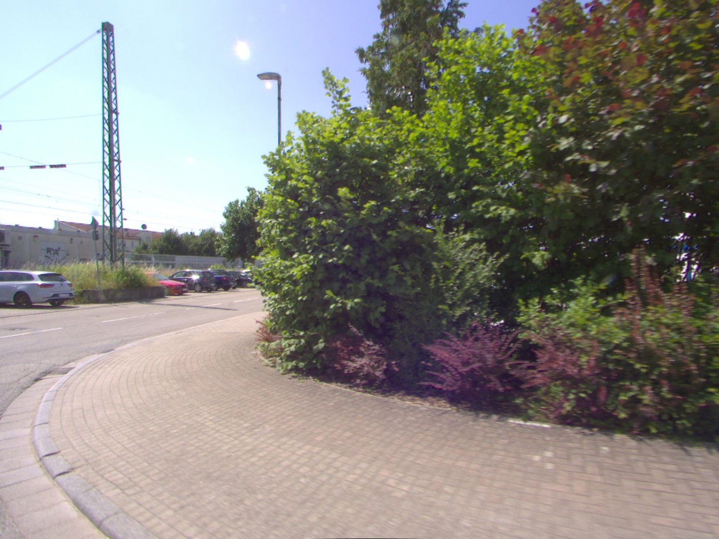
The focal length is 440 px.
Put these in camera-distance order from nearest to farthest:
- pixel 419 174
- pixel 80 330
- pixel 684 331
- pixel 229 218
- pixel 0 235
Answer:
pixel 684 331 → pixel 419 174 → pixel 80 330 → pixel 0 235 → pixel 229 218

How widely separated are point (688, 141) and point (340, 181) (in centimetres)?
386

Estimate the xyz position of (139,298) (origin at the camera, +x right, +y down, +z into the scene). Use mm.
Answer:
(-11027, 1365, 22267)

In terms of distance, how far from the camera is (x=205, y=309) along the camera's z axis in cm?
1788

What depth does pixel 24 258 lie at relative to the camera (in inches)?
917

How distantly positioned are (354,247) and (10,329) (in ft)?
35.4

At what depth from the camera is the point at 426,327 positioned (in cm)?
527

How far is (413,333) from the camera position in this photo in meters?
5.35

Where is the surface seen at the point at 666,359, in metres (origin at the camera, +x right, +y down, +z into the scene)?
(2.49, 0.70, 3.52)

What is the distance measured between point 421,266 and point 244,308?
1446cm

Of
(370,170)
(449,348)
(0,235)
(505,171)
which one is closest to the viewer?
(449,348)

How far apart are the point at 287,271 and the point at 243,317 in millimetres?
9186

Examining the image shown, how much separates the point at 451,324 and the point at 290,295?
8.52ft

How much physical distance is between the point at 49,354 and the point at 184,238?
67938 millimetres

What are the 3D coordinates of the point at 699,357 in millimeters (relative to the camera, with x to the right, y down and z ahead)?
(2693, 670, 3429)

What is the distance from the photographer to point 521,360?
24.5 ft

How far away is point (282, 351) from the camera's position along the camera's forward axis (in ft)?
21.2

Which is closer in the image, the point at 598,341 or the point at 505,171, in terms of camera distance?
the point at 598,341

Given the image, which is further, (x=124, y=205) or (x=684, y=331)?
(x=124, y=205)

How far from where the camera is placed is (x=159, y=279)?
24.5 meters

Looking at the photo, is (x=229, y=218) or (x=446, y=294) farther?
(x=229, y=218)

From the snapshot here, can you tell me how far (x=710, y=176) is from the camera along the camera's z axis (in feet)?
12.1

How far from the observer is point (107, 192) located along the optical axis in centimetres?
2251
